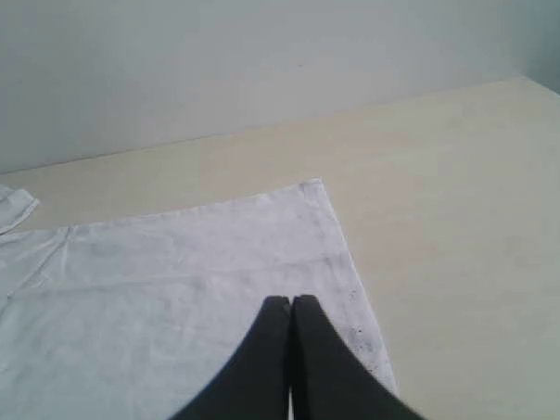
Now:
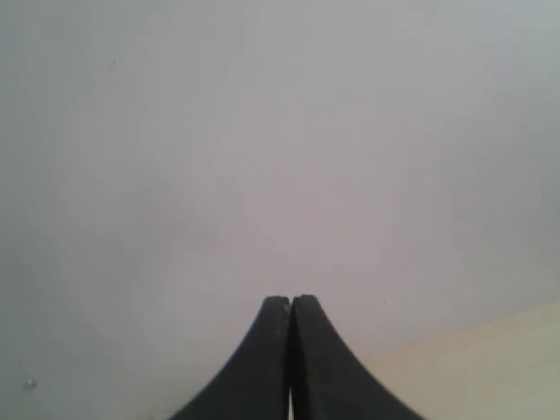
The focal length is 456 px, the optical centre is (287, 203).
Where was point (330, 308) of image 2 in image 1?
[241, 55]
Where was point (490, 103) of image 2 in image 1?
out of view
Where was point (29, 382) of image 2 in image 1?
out of view
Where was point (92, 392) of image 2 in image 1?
out of view
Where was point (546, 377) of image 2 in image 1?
[442, 136]
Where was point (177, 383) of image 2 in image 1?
[62, 120]
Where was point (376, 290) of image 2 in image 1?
[293, 41]
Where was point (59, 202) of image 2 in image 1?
out of view
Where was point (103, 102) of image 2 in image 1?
out of view
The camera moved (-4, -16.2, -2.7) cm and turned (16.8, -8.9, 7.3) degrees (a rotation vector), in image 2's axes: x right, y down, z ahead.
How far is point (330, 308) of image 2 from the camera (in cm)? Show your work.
Match in image 1: (241, 55)
Lens distortion: small
With the camera's turn undone = (241, 55) rotated by (-16.8, 8.9, -7.3) degrees = (304, 196)
Shift in y = 196 - 308 = -112 px
Pixels from centre = 196 - 203 = -7 px
Depth = (focal length * move down - pixels from centre * move ahead) / shift = (456 * (-16.2) - (-7) * (-2.7)) / (-112) = (-7387.2 - 18.9) / (-112) = -7406.1 / (-112) = 66.1 cm
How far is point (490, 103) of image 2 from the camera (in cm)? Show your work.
Match in image 1: out of view, so can't triangulate
Depth ~ 57.5 cm
